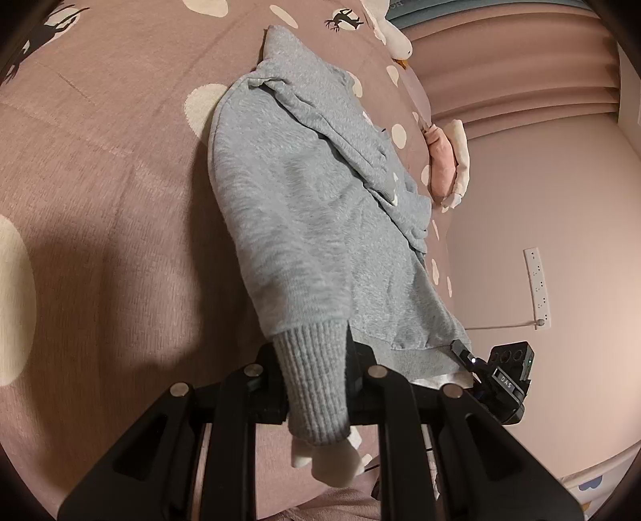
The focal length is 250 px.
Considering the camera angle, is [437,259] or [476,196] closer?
[437,259]

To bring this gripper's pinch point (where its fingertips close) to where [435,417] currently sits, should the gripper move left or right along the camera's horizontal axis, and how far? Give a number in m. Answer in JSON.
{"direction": "right", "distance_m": 0.038}

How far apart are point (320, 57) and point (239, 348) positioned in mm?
430

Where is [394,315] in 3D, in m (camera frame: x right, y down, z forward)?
(0.090, 0.065, 0.286)

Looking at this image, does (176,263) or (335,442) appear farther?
(176,263)

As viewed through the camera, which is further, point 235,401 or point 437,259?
point 437,259

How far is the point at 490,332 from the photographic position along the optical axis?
0.936 meters

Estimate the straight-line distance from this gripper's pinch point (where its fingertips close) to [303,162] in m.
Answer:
0.140

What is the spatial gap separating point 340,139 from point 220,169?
0.568 feet

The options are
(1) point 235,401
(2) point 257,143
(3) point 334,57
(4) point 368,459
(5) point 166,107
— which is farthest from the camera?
(3) point 334,57

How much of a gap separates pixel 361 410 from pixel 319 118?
25.3cm

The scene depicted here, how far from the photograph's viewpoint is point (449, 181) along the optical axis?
658 millimetres

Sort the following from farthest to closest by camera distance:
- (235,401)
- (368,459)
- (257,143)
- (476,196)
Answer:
1. (476,196)
2. (368,459)
3. (257,143)
4. (235,401)

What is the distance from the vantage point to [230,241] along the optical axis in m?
0.141

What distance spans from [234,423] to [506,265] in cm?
135.0

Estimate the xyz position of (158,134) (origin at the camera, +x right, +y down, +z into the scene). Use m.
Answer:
(-0.095, -0.074, 0.106)

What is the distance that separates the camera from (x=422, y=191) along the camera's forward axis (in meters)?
0.650

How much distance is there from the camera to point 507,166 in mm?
1132

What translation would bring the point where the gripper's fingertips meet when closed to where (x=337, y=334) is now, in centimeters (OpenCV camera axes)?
(0.6, -1.0, -4.8)

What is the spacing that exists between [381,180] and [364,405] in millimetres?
300

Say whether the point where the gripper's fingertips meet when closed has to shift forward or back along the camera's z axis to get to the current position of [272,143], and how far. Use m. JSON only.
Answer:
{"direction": "forward", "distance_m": 0.045}

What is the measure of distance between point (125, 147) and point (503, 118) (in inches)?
74.09

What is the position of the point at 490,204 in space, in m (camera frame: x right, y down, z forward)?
(0.984, -0.330, 1.151)

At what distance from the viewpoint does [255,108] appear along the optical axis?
168 millimetres

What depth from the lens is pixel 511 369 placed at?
0.839 feet

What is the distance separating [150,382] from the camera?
0.083 m

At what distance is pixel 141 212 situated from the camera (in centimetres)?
9.7
